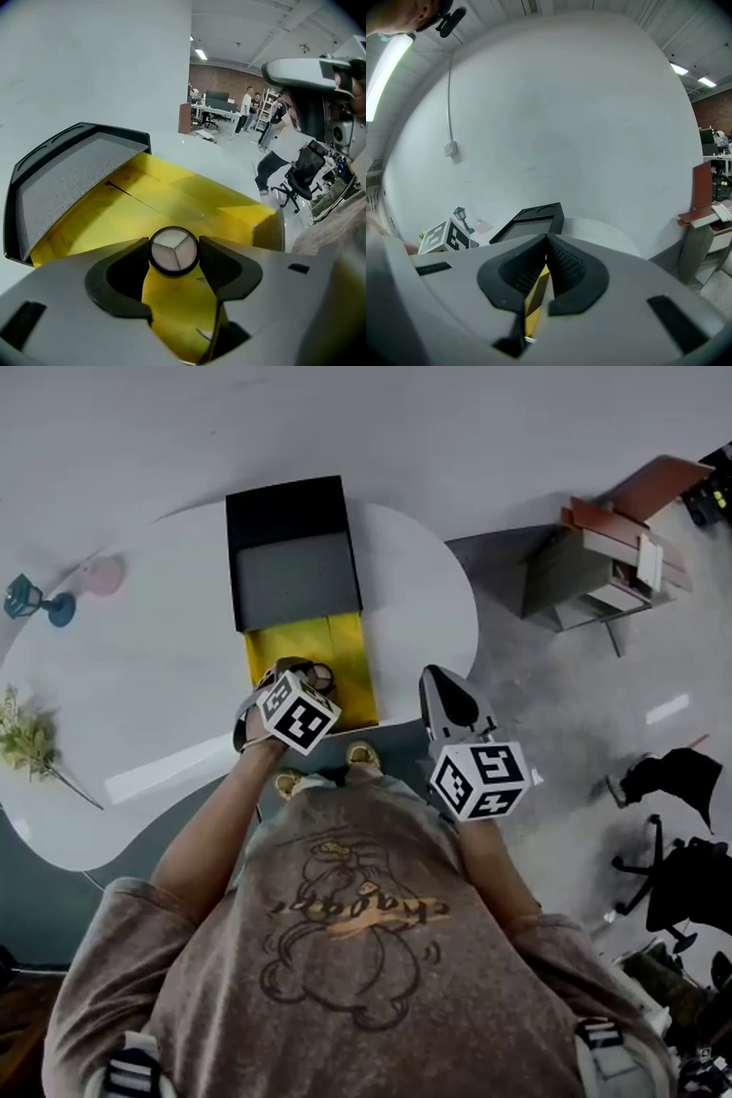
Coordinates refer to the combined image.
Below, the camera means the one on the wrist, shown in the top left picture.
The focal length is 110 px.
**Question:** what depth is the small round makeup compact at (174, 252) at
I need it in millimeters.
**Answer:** Estimated at 83 millimetres.

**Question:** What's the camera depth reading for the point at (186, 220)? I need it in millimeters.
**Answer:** Looks like 134 millimetres.

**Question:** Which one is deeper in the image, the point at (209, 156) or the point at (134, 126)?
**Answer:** The point at (134, 126), it's more distant.

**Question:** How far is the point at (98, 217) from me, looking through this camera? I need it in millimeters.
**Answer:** Close to 117 millimetres.

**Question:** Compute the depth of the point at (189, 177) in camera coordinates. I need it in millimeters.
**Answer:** Estimated at 141 millimetres.

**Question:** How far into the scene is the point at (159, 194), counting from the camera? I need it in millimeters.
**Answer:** Maybe 155 millimetres.

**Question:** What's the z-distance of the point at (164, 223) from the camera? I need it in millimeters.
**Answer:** It's roughly 128 millimetres from the lens.

